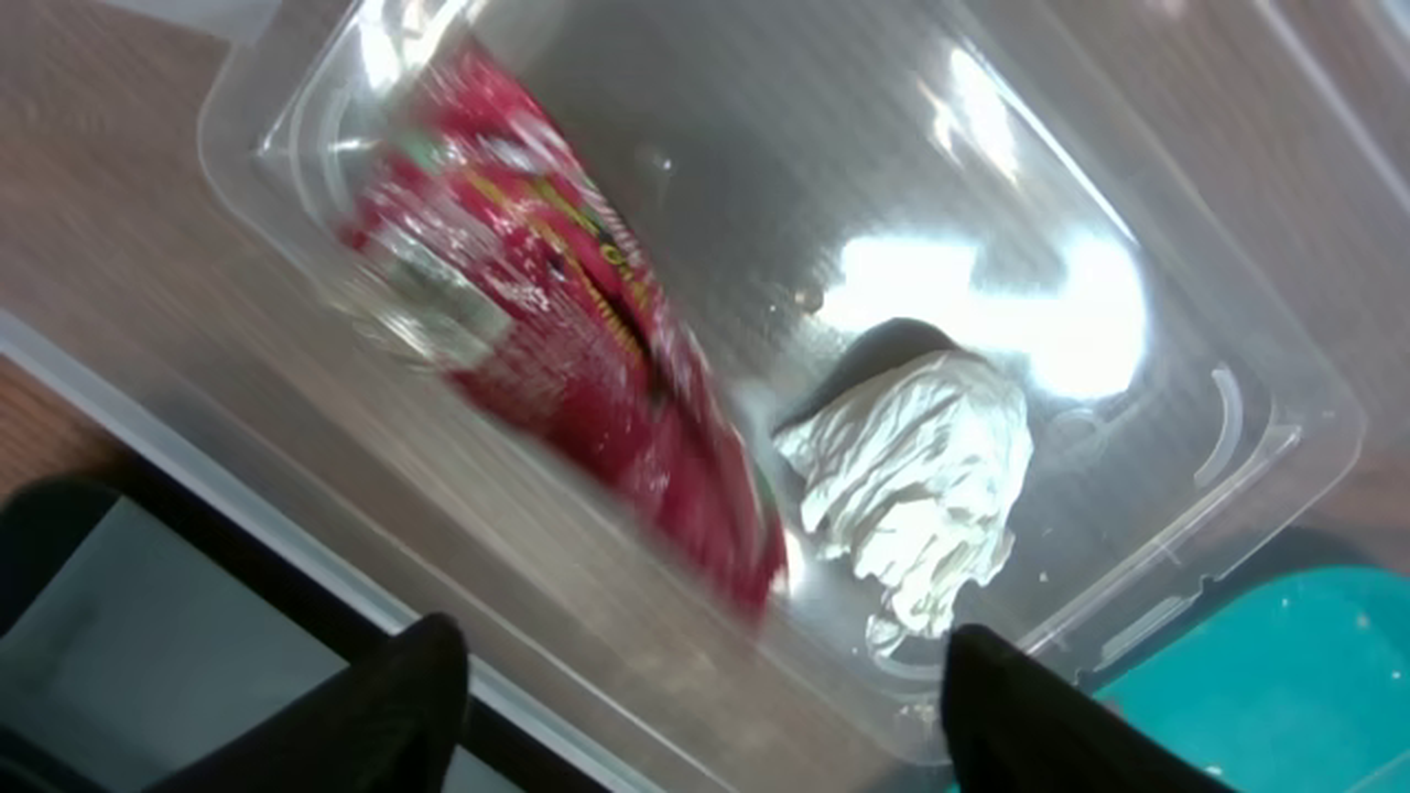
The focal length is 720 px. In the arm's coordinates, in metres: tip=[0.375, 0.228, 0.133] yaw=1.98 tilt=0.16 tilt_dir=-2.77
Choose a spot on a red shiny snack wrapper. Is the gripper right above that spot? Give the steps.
Red shiny snack wrapper: pixel (487, 219)
Spot straight below the gripper: (702, 414)
Offset right in the image ≈ -0.050 m
Offset up in the image ≈ 0.051 m
Image right, in the arm's axes = (cos(yaw), sin(yaw)) = (cos(1.98), sin(1.98)) = (-0.398, 0.917)
Image up, in the arm's axes = (-sin(yaw), cos(yaw)) = (-0.917, -0.398)
Move = offset right · image right + offset up · image up = -0.050 · (-0.398, 0.917) + 0.051 · (-0.917, -0.398) = (-0.027, -0.066) m
New position = tip + move = (0.375, 0.228) + (-0.027, -0.066) = (0.348, 0.162) m
Distance to move = √((-0.027)² + (-0.066)²) = 0.071 m
Lined up (within 0.02 m)? 0.071 ≥ 0.02, so no
